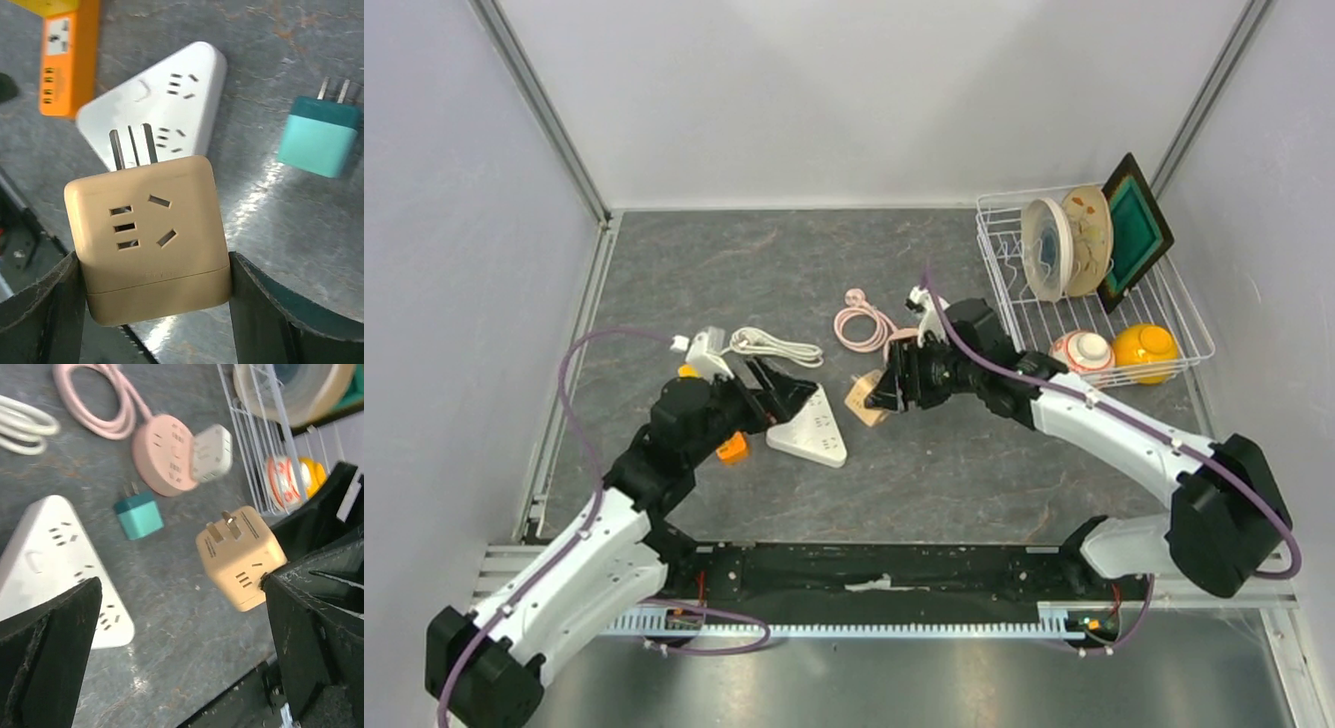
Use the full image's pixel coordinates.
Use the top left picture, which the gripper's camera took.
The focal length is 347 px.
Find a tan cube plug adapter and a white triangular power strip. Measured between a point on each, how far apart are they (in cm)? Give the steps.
Tan cube plug adapter: pixel (145, 230), depth ≈ 12.4 cm
White triangular power strip: pixel (158, 100), depth ≈ 27.1 cm
Gap across the image ≈ 9.4 cm
Depth gap = 27.1 - 12.4 = 14.7 cm
Total distance = √(gap across the image² + depth gap²) = √(9.4² + 14.7²) = 17.4 cm
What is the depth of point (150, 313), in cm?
12.7
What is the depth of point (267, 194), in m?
0.264
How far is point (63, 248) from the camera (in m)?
0.416
